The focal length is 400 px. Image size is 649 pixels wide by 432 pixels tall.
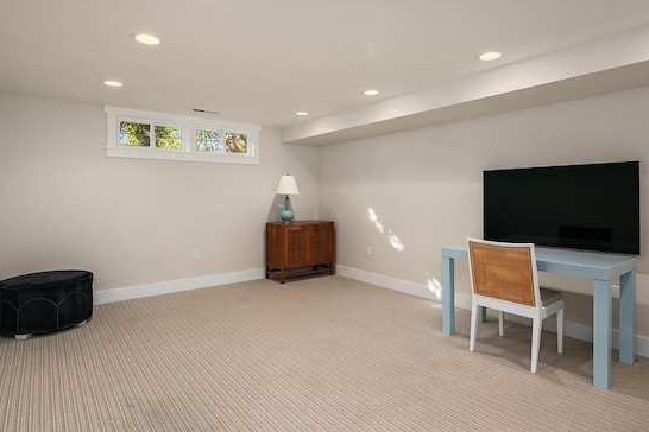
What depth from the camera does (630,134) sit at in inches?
120

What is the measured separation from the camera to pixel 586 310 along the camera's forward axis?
11.0ft

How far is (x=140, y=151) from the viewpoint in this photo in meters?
4.80

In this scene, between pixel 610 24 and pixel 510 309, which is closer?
pixel 610 24

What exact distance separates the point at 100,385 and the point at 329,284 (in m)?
3.26

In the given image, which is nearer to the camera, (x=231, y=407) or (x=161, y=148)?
(x=231, y=407)

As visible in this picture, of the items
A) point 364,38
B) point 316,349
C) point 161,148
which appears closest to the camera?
point 364,38

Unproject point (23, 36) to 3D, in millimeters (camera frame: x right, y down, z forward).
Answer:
(-1964, -1175, 2580)

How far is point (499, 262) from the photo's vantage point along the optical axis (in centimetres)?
294

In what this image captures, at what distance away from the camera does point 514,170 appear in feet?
12.1

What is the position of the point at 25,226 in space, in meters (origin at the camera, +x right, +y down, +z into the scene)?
(-3.09, 0.10, 4.12)

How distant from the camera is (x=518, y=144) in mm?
3782

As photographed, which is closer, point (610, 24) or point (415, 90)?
point (610, 24)

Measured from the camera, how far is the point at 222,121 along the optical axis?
212 inches

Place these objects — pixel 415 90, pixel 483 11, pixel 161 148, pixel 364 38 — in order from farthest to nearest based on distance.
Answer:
pixel 161 148 → pixel 415 90 → pixel 364 38 → pixel 483 11

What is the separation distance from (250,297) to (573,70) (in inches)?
155

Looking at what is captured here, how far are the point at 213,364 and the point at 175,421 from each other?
2.48ft

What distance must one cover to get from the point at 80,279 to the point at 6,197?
124 cm

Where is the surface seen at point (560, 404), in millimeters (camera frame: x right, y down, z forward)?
(1398, 1115, 2345)

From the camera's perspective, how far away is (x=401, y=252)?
506 cm

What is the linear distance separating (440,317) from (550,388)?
149 cm

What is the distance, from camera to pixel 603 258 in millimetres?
2933

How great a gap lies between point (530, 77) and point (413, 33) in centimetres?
110
